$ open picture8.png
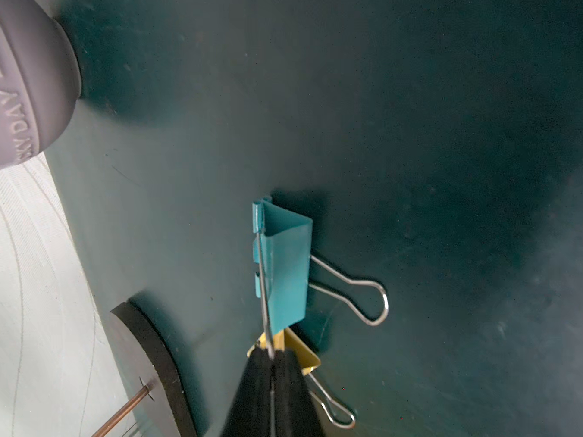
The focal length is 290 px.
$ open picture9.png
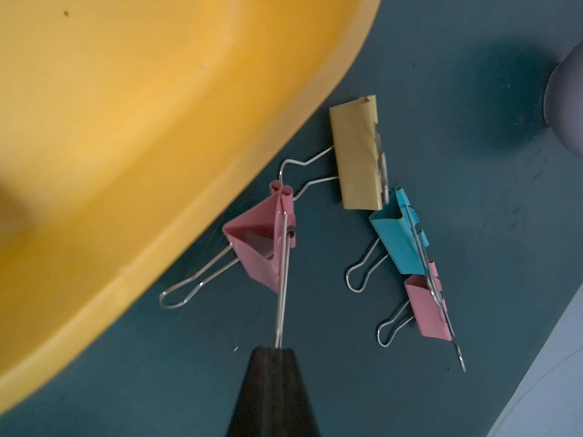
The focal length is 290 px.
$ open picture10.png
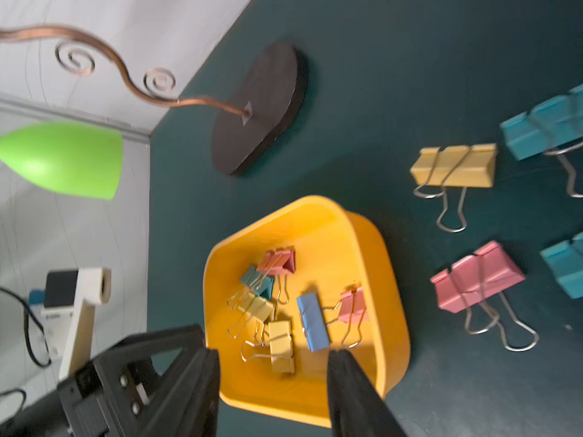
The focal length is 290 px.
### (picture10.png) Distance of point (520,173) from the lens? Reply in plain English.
From the lens, point (520,173) is about 21.3cm away.

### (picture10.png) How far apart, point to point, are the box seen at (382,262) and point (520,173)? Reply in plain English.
The actual distance between the box seen at (382,262) and point (520,173) is close to 11.0cm.

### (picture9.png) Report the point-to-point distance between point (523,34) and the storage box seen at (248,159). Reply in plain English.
The actual distance between point (523,34) and the storage box seen at (248,159) is close to 29.1cm.

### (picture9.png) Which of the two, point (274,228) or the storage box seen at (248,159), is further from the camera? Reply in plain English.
Depth comparison of point (274,228) and the storage box seen at (248,159): the farther is point (274,228).

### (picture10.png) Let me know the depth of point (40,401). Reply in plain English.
From where the picture was taken, point (40,401) is about 21.4cm away.

